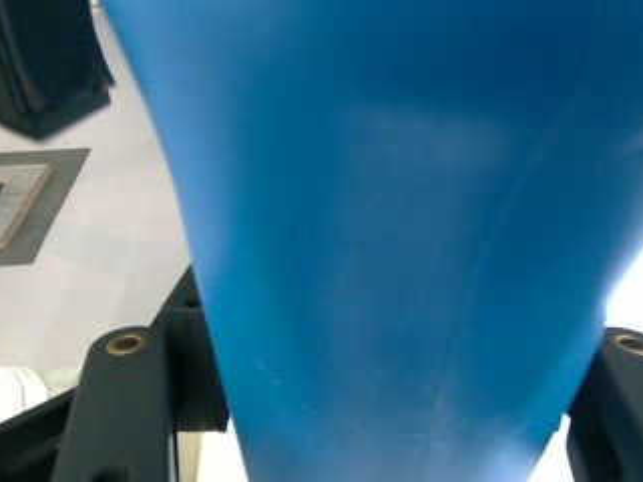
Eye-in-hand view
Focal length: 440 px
Depth to the spot at (304, 416), please. Answer: ~6.3 centimeters.
depth from camera for the spot at (422, 432) Answer: ~6.2 centimeters.
Need depth of the spot at (447, 456) from the camera. Answer: ~6.6 centimeters.
